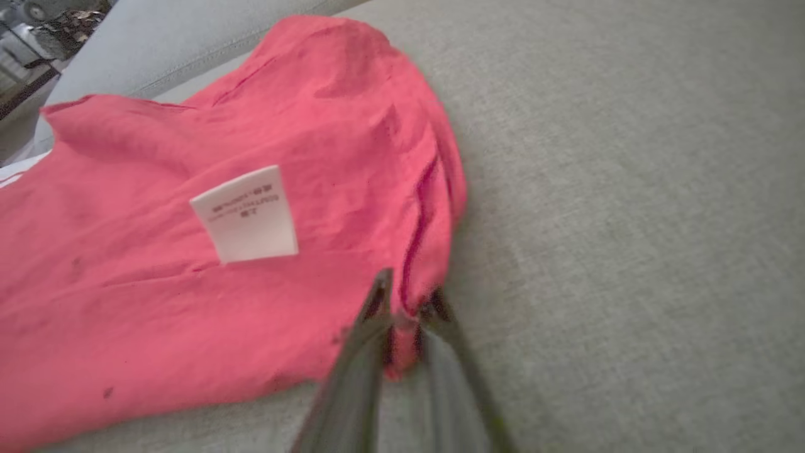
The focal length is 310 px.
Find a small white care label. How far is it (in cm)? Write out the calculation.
Location: (247, 213)
Edge pixels: (206, 229), (289, 208)
Span in pixels = sqrt((289 - 206)^2 + (229 - 208)^2) = 86 px
Actual span: about 2.7 cm
Depth = focal length * actual span / span in pixels = 310 * 2.7 / 86 = 9.7 cm
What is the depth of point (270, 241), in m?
0.105
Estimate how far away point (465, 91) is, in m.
0.149
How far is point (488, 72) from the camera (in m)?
0.153
